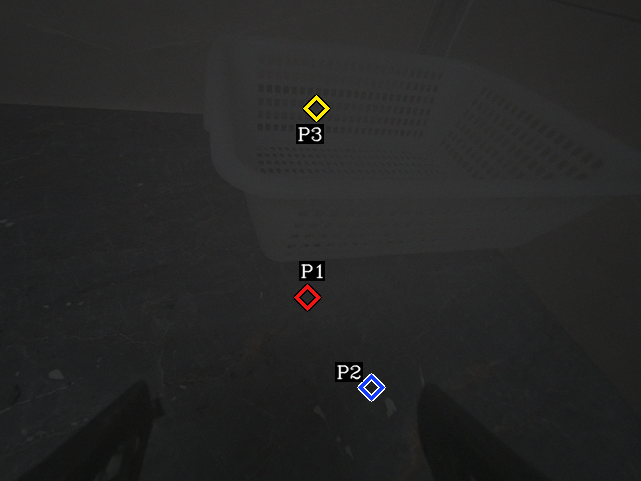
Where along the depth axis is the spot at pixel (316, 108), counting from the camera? 13.5 in
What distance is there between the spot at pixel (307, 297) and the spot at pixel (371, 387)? 2.9 in
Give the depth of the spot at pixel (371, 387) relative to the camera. 7.3 in
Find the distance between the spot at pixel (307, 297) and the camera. 8.6 in
